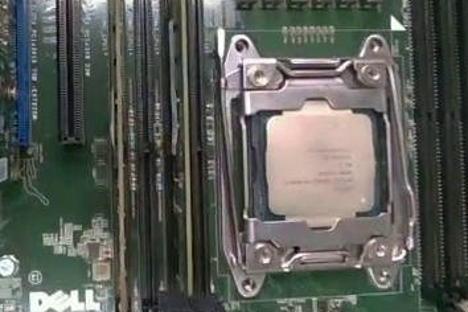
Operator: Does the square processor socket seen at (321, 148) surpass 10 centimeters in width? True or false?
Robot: false
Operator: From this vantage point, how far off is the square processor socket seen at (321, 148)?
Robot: ~20.4 centimeters
